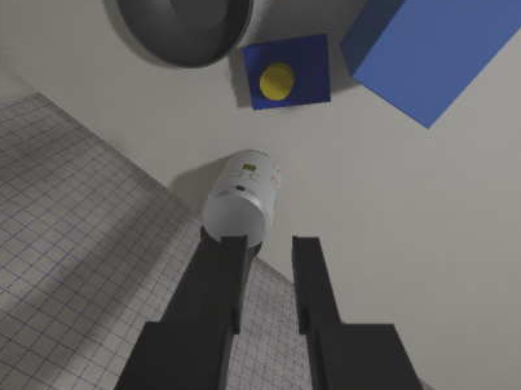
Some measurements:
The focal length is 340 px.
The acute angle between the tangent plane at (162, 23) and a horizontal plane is 43°.
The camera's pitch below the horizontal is 59°.
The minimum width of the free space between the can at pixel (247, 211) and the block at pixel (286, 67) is 0.060 meters.
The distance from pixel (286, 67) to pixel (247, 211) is 0.143 meters.
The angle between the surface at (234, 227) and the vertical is 90°.
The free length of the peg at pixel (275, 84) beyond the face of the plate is 0.026 meters.
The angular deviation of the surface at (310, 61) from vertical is 90°.
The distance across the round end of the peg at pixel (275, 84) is 0.030 meters.
